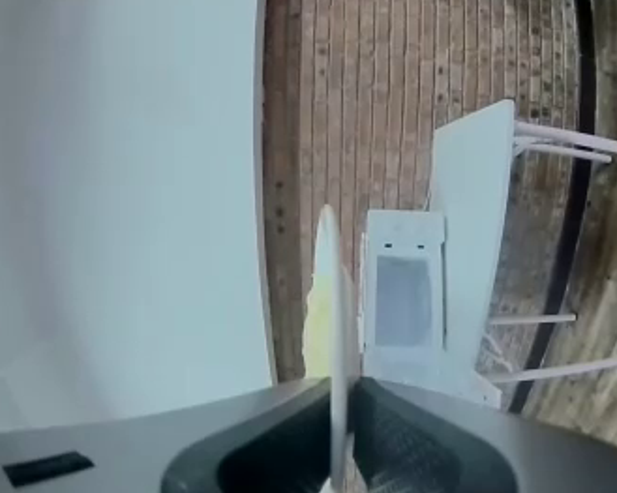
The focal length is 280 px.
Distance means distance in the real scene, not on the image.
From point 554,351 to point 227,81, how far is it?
1.915 meters

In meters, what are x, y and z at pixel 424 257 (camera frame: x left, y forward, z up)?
(-0.364, 0.840, -0.036)

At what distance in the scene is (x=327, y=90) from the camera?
1.024m

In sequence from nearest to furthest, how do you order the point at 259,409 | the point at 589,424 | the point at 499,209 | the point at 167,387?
the point at 259,409 < the point at 499,209 < the point at 589,424 < the point at 167,387

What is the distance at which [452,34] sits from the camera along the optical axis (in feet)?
2.815

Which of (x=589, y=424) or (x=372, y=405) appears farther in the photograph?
(x=589, y=424)

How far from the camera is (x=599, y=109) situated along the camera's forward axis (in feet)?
2.491

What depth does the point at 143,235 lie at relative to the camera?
1.204 metres

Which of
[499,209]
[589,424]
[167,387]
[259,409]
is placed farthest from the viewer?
[167,387]

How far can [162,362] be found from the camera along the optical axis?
4.664ft

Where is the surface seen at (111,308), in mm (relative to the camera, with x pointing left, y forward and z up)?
(1051, 1379, -323)

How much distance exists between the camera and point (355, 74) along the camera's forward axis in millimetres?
984

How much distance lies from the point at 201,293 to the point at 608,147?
5.007 feet

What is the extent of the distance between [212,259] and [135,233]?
15.68 inches

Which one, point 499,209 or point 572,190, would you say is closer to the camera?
point 499,209

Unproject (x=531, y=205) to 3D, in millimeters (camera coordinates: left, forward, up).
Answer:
(-951, 982, 180)

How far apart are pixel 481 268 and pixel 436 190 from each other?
1.579 ft

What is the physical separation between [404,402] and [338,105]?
3.702ft

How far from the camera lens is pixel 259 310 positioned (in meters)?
1.201

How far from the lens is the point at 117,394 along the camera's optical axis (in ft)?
5.324

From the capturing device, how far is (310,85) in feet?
3.377

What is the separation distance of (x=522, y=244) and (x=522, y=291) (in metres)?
0.241

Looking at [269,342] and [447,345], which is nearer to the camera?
[447,345]
